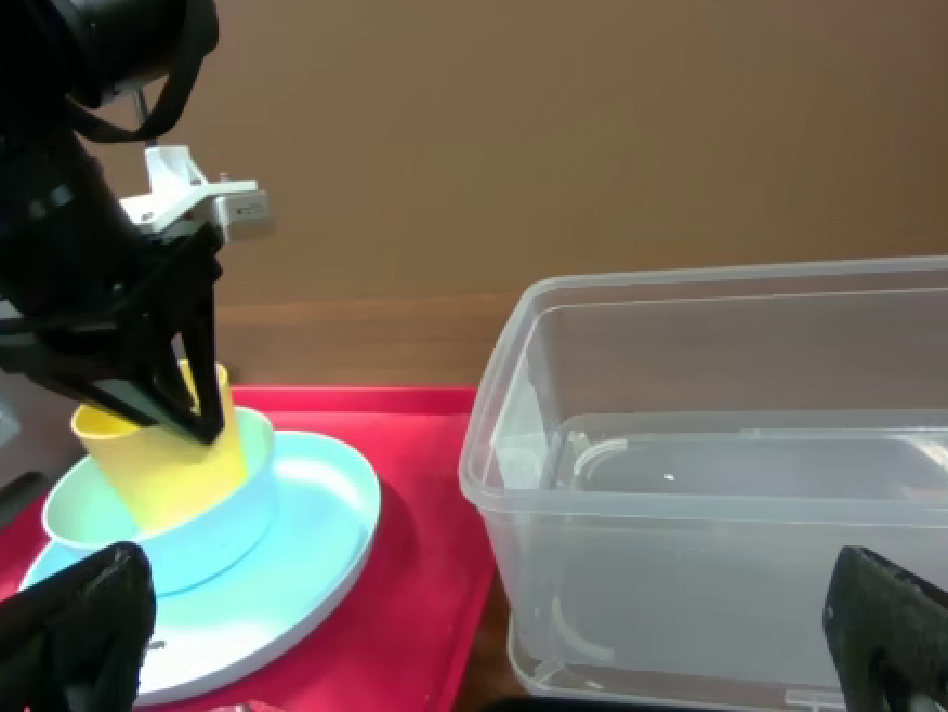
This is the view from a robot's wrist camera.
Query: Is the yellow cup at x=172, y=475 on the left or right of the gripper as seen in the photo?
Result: left
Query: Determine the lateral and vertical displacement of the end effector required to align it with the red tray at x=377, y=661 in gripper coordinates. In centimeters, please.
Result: left: 4.9 centimeters, then down: 18.6 centimeters
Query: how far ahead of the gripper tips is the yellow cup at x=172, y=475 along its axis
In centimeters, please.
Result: about 21.2 centimeters
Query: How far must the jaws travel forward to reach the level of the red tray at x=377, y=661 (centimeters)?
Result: about 14.0 centimeters
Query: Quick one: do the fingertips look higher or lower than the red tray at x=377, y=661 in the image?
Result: higher
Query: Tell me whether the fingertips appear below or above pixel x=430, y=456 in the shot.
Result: below
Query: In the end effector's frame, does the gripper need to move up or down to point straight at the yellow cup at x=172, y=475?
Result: down
